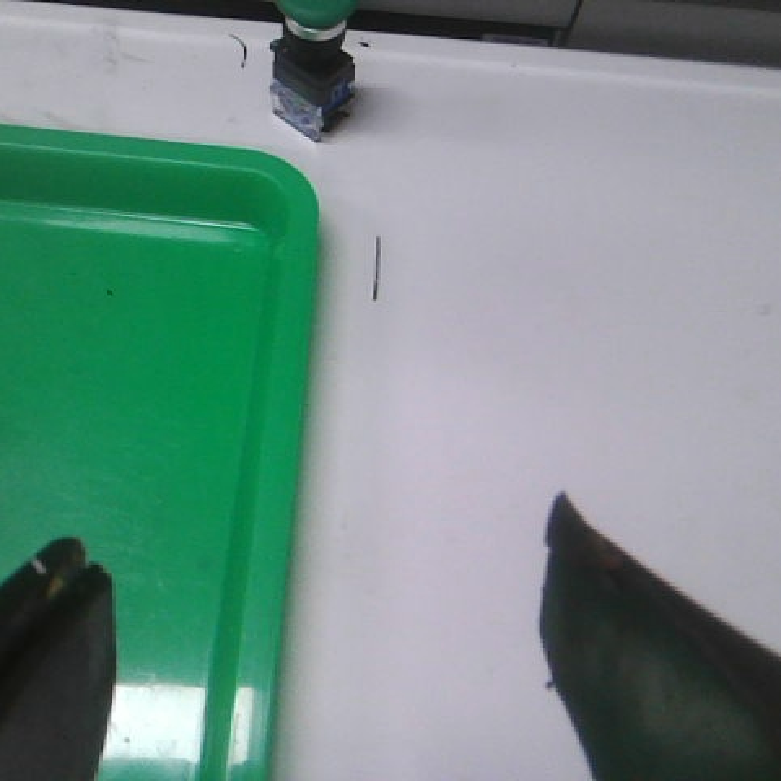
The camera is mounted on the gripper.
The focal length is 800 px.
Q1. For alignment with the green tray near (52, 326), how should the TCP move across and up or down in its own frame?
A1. Shift 11.9 cm to the left and 3.7 cm down.

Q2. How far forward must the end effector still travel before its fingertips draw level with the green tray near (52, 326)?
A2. The green tray near (52, 326) is 24.8 cm ahead.

